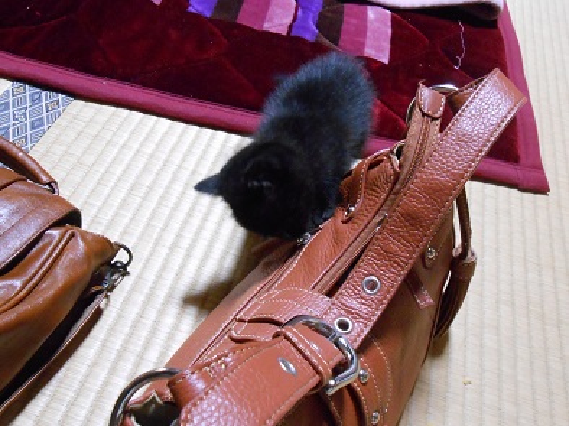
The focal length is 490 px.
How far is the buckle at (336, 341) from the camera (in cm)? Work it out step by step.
Edge pixels: (298, 315), (341, 388)
True span ≈ 4.3 cm
Span in the image = √((341 − 298)² + (388 − 315)²) = 85 px
Depth = focal length × true span ÷ span in the image = 490 × 4.3 ÷ 85 = 24.8 cm
